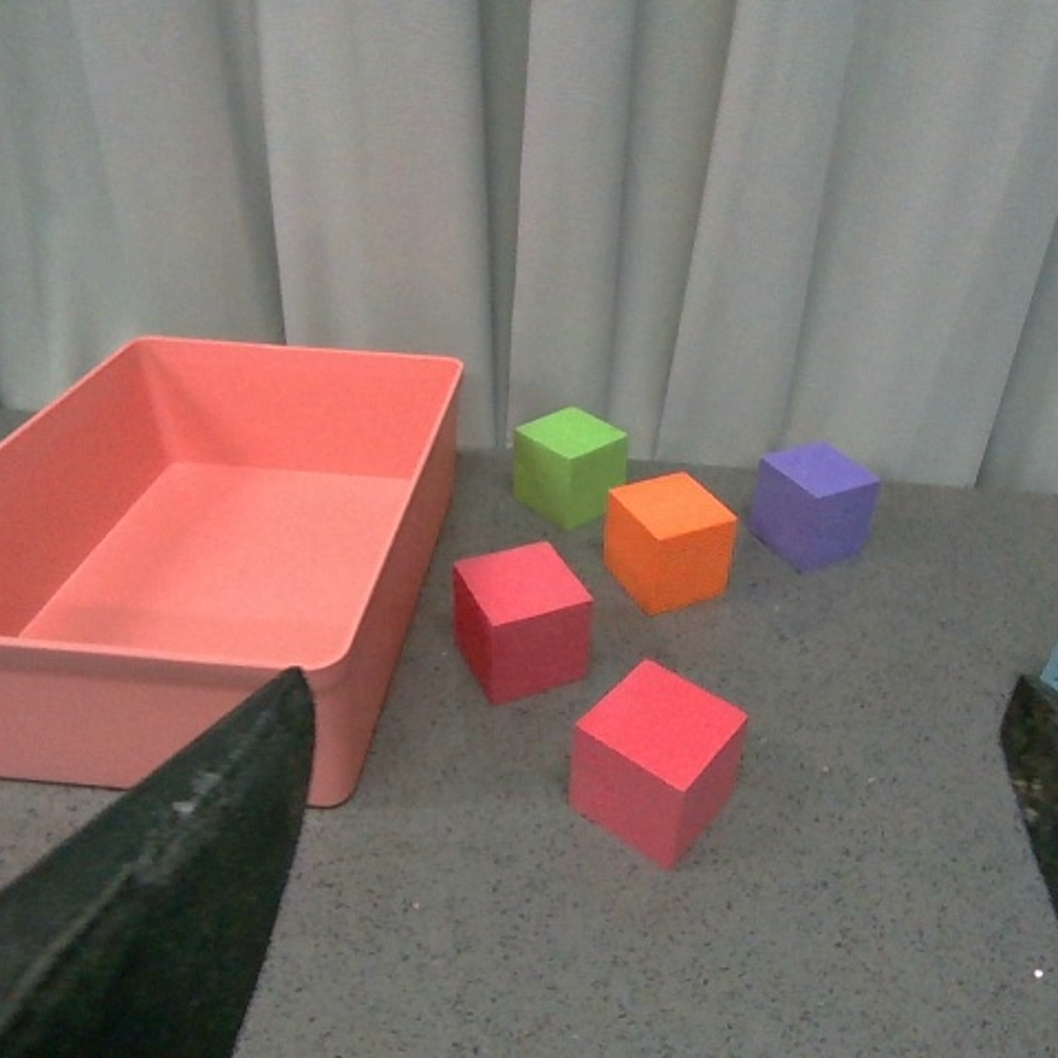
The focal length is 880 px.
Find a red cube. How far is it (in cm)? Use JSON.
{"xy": [655, 757], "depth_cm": 39.0}
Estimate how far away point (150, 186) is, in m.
0.631
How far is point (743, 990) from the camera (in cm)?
36.0
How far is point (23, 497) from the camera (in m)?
0.510
